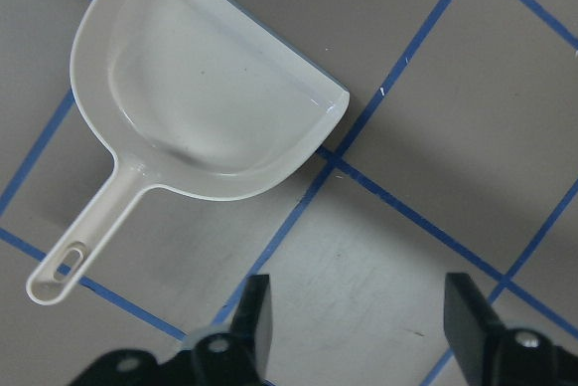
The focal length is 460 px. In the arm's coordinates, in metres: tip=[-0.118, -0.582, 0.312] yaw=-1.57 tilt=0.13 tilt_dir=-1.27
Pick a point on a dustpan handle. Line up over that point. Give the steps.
Dustpan handle: at (58, 273)
Going straight down, the gripper lands at: (307, 166)
Error right in the image ≈ -0.223 m
Error up in the image ≈ -0.079 m
Image right, in the arm's axes = (cos(yaw), sin(yaw)) = (cos(-1.57), sin(-1.57)) = (0.001, -1.000)
Image up, in the arm's axes = (-sin(yaw), cos(yaw)) = (1.000, 0.001)
Move = error right * image right + error up * image up = -0.223 * (0.001, -1.000) + (-0.079) * (1.000, 0.001) = (-0.079, 0.223) m
New position = tip + move = (-0.118, -0.582) + (-0.079, 0.223) = (-0.197, -0.359) m
Distance to move = sqrt((-0.079)^2 + 0.223^2) = 0.237 m
Already lined up (within 0.02 m)? 0.237 >= 0.02, so no
